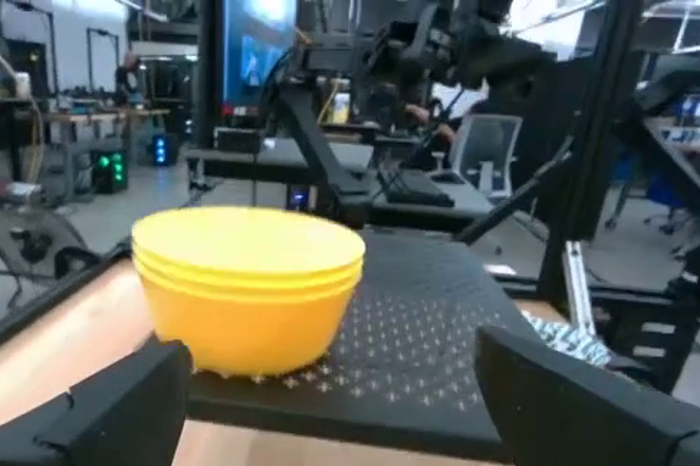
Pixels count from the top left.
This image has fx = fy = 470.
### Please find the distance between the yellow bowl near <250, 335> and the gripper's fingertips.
0.109 metres

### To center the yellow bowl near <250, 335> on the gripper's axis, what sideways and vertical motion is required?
0.026 metres to the left / 0.049 metres down

